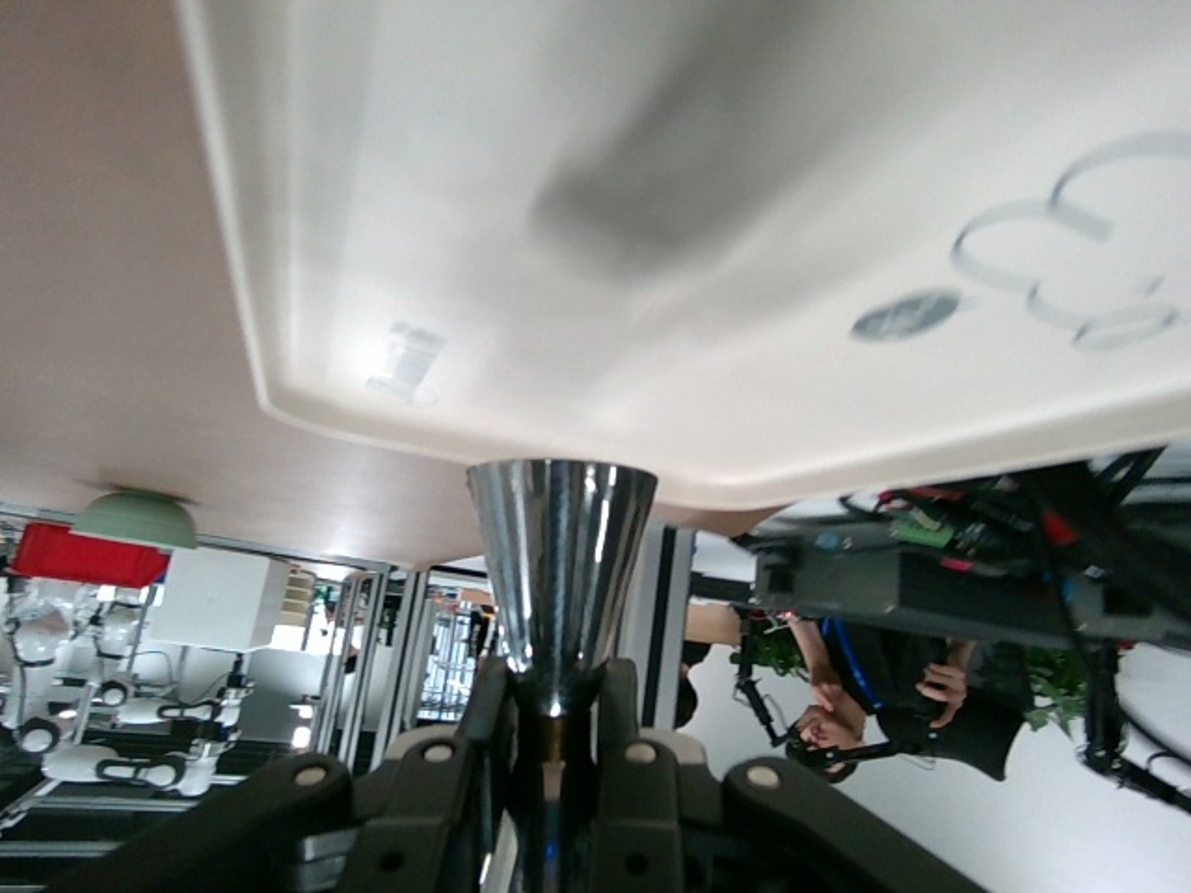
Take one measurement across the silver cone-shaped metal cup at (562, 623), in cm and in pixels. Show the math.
Physical span ≈ 4.9 cm
Endpoints: (562, 460), (562, 715)
Apparent span = 715 - 460 = 255 px
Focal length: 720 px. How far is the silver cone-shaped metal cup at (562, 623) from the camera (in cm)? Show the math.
Depth = focal length * physical span / apparent span = 720 * 4.9 / 255 = 13.8 cm
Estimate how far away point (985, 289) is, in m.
0.148
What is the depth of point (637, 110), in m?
0.111
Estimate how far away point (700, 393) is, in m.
0.234
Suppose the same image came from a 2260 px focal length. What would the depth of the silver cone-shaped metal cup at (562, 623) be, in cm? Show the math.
Depth = focal length * physical span / apparent span = 2260 * 4.9 / 255 = 43.4 cm
